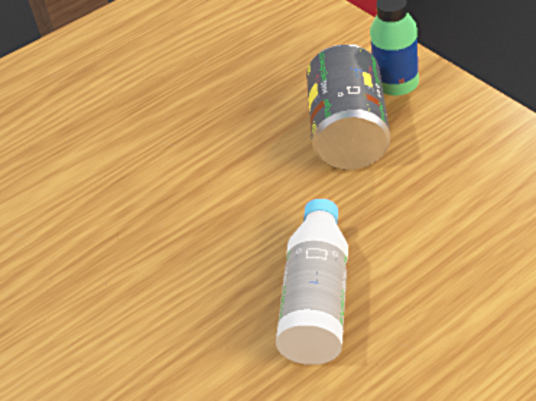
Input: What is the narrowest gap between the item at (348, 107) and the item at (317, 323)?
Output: Approx. 71 mm
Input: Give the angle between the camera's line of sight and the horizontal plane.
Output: Approx. 45°
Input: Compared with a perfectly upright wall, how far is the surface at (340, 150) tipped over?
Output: Approx. 0°
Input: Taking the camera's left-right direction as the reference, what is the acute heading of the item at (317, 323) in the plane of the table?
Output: Approx. 84°
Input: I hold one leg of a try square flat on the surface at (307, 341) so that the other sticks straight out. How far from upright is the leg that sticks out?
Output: Approx. 90°
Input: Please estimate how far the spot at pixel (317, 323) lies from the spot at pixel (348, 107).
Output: Approx. 232 mm
